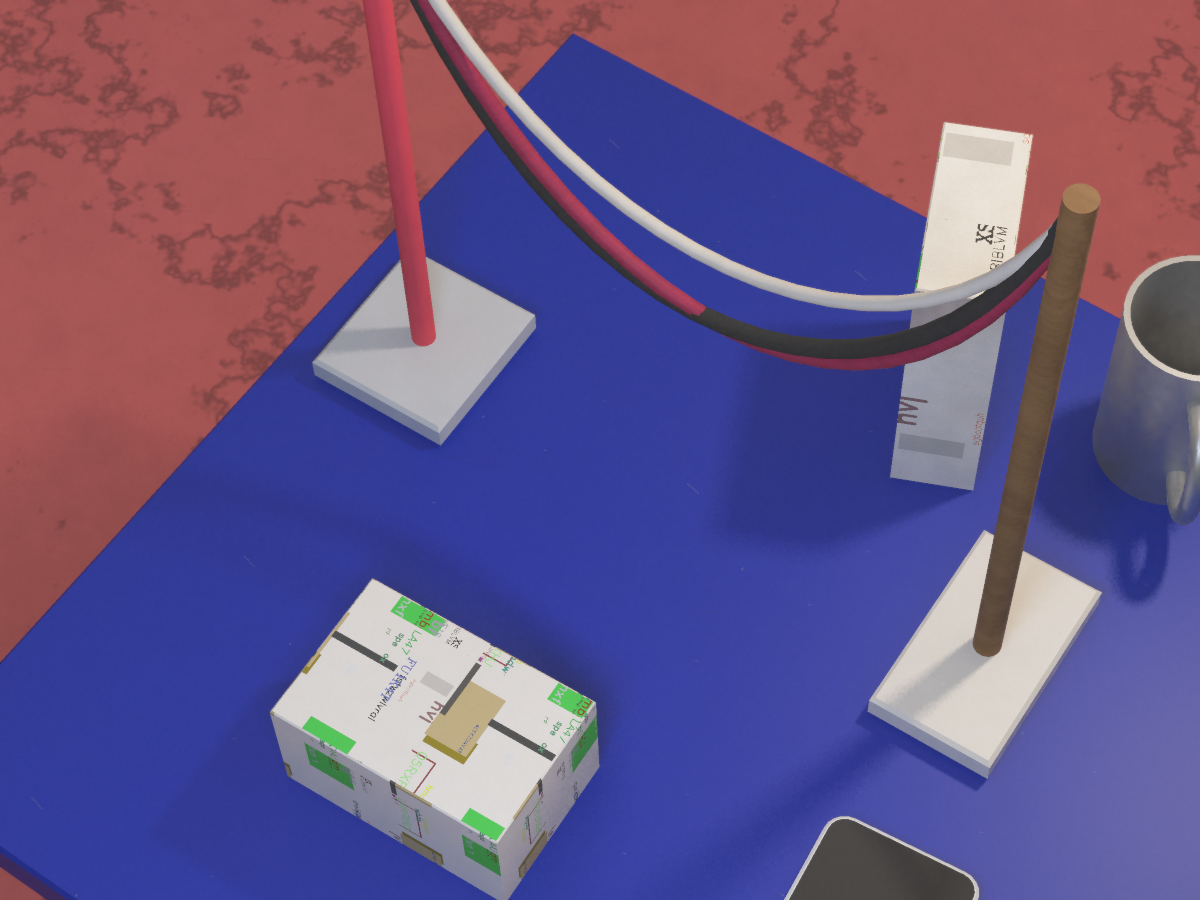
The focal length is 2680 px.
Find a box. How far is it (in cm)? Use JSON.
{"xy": [438, 739], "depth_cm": 114.2}
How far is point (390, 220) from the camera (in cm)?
212.5
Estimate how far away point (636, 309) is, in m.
1.338
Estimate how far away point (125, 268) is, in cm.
210.6
